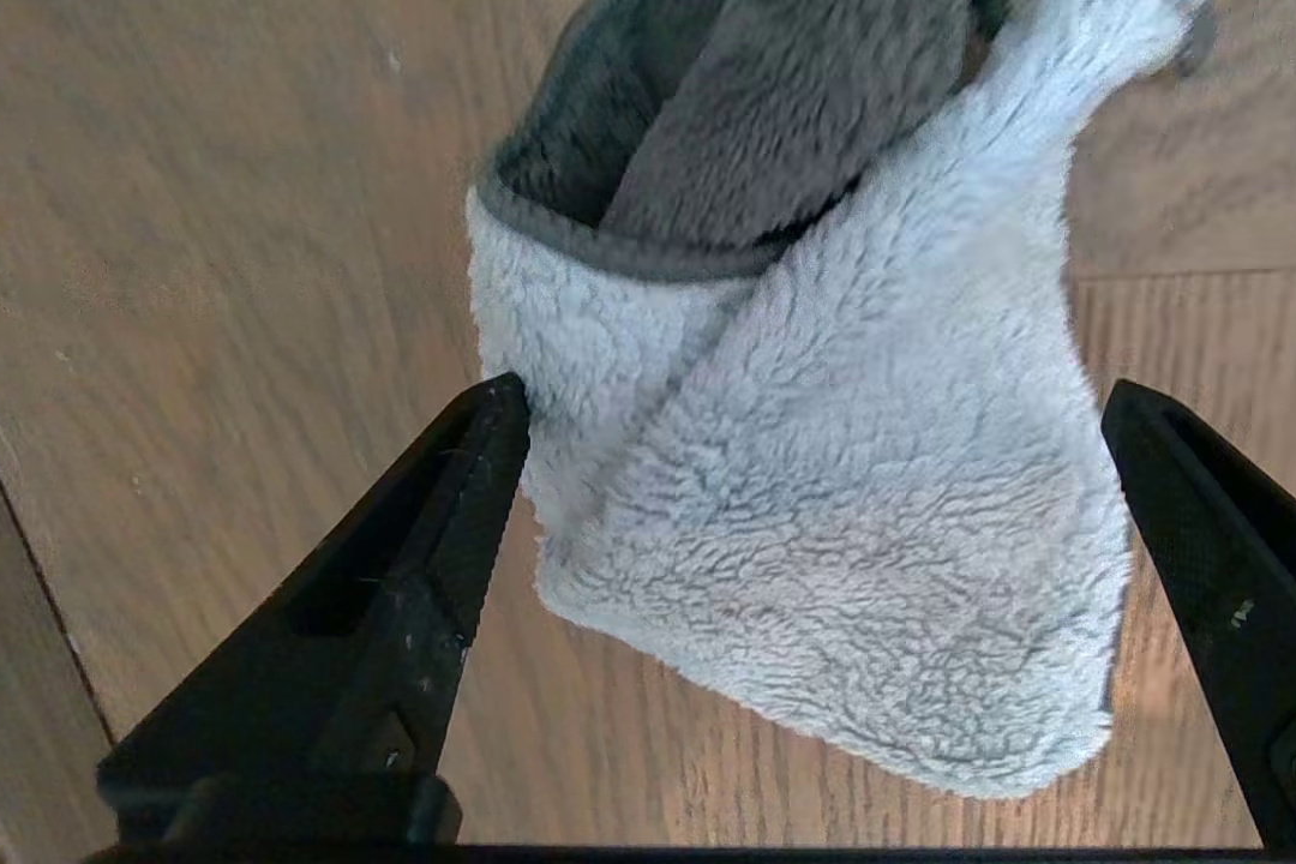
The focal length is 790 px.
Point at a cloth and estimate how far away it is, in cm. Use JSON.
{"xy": [819, 475], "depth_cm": 11.2}
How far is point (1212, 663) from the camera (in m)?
0.09
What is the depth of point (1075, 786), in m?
0.19
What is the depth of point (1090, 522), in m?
0.13
